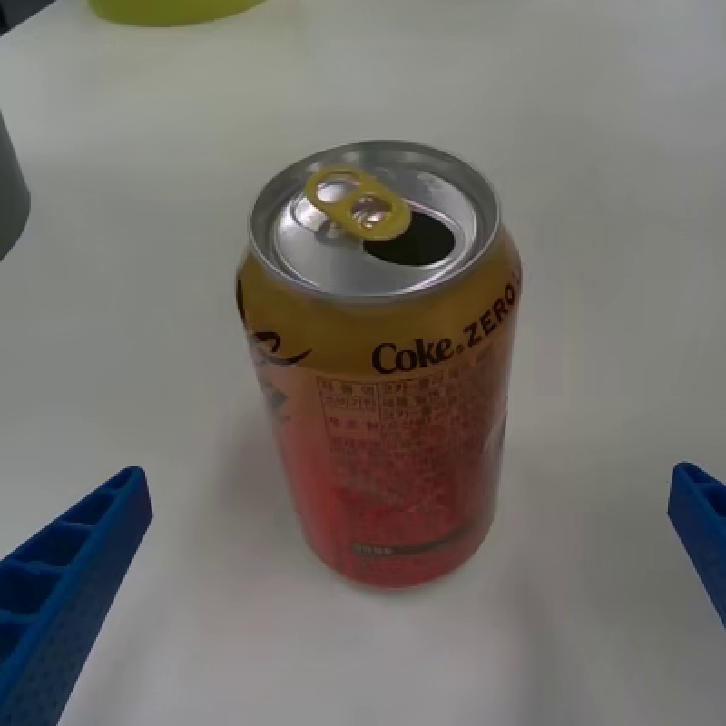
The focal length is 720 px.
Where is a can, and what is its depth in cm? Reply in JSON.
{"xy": [380, 322], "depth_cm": 14.0}
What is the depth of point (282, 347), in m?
0.147
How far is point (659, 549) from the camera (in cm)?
22.7
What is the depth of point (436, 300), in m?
0.142
